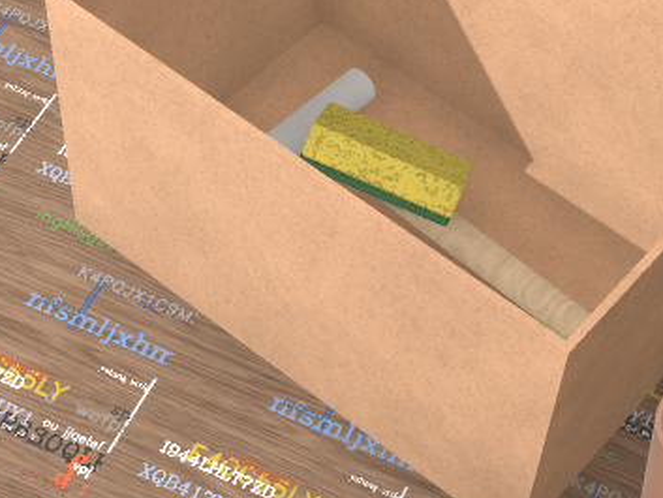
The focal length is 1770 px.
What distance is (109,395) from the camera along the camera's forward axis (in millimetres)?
1151

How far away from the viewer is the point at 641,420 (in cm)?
115.4

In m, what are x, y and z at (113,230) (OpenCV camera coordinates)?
(-0.145, -0.012, 1.202)

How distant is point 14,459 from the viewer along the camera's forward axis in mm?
1121

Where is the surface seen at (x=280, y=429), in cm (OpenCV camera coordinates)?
(-3.3, 11.6, 114.0)

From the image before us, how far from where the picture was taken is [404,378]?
1.058 meters

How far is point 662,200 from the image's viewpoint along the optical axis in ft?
3.956

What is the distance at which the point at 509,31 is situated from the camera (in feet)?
3.952

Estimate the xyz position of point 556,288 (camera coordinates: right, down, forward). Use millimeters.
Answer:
(151, 26, 1187)

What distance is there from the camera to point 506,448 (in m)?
1.028

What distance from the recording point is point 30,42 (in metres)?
1.328

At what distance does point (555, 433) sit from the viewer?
3.288 ft
